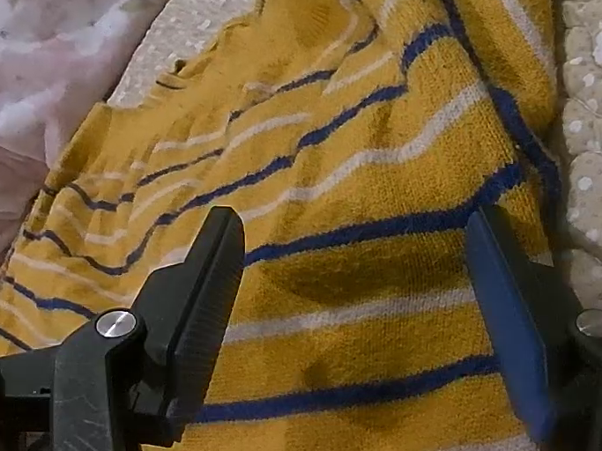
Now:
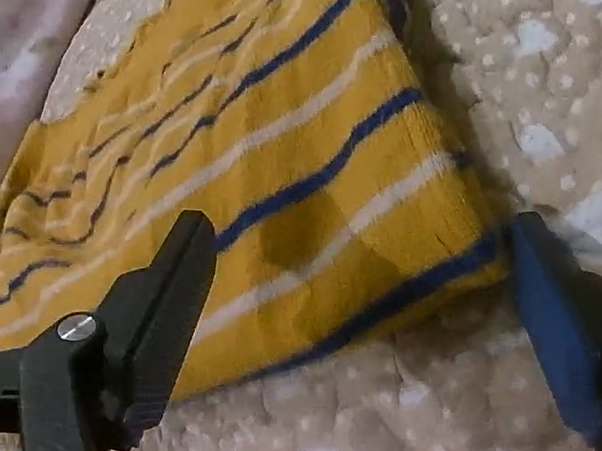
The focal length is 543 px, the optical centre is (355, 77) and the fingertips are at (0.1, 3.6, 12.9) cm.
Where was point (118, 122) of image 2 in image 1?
[174, 153]
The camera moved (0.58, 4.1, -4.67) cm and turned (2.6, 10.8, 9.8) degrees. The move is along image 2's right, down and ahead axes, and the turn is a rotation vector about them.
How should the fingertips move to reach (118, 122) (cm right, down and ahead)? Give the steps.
Match in image 1: (174, 153)
Lens distortion: large, but it mostly cancels out here
With the camera's turn undone = (174, 153) rotated by (-2.6, -10.8, -9.8) degrees = (69, 228)
Disparity in y = 228 − 122 = 106 px
Pixels from centre = 228 − 77 = 151 px
Depth = (focal length × move down − pixels from centre × move ahead) / disparity = (543 × 4.1 − 151 × (-4.67)) / 106 = (2226.3 − (-705.17)) / 106 = 2931.47 / 106 = 27.7 cm
Right of the camera ≈ -13.0 cm
Down from the camera ≈ 2.5 cm
Offset = (right, down, depth) − fingertips = (-13.0, 2.5, 27.7) − (0.1, 3.6, 12.9) = (-13.1, -1.1, 14.8) cm
If I closed now, would that point be between the fingertips? no
